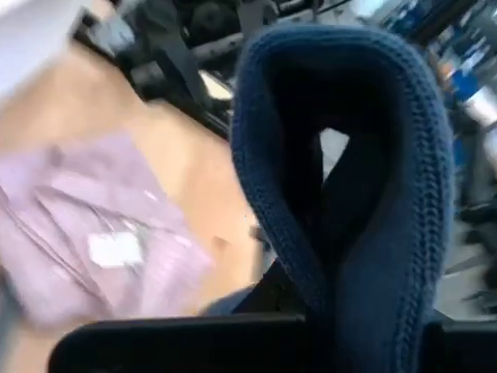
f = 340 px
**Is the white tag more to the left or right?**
Left

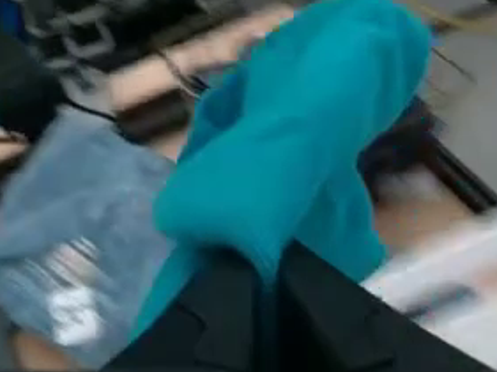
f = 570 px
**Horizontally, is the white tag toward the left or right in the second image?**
Left

